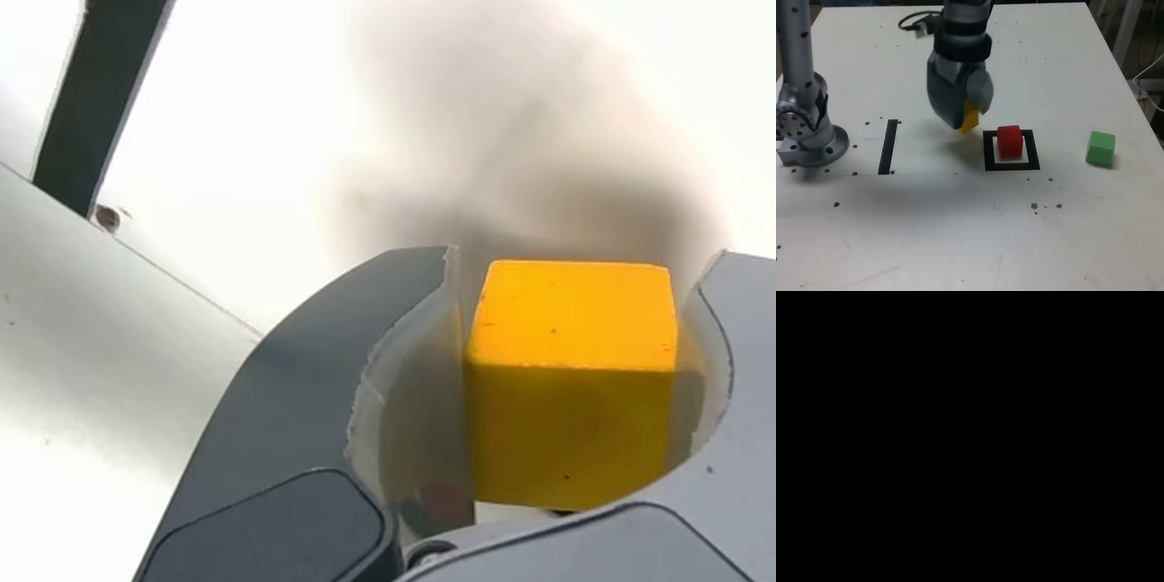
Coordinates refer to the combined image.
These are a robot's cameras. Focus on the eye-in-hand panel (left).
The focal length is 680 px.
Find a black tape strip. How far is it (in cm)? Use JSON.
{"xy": [124, 40], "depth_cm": 18.2}
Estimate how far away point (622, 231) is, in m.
0.188
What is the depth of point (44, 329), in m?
0.241
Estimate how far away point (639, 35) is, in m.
0.162
